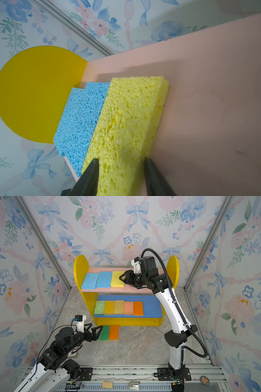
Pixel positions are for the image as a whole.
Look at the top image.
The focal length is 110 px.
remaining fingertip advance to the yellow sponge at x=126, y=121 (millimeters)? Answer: ~30 millimeters.
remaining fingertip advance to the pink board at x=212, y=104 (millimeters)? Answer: ~7 millimeters.
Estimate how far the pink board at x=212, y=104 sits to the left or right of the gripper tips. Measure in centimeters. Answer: 6.6 centimeters right.
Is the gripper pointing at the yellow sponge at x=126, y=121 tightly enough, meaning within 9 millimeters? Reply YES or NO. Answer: NO.
